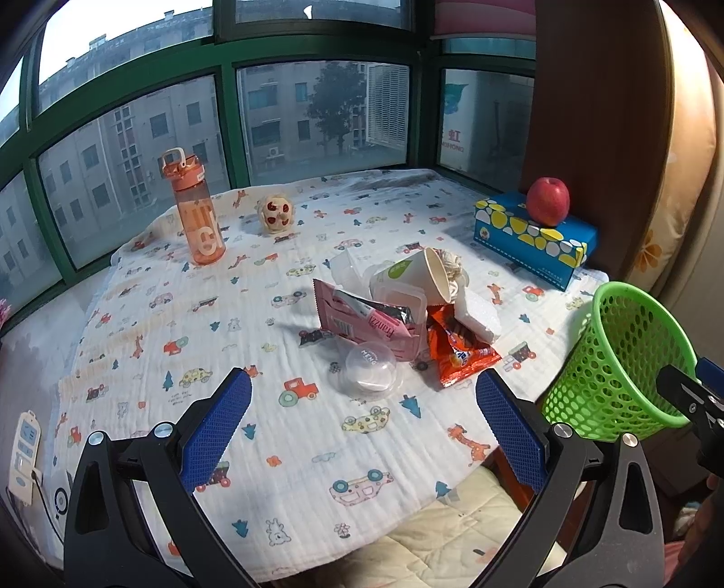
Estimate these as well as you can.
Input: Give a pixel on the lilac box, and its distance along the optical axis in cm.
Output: Lilac box not visible.
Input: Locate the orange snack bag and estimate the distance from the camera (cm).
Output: (459, 351), 28.2 centimetres
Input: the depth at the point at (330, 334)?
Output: Approx. 35.1 centimetres.
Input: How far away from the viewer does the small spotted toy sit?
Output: Approx. 53.2 centimetres.
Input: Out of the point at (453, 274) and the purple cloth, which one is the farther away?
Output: Purple cloth not visible.
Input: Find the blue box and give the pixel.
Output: (530, 238)
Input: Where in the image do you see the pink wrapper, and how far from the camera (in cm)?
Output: (362, 324), 29.2 centimetres
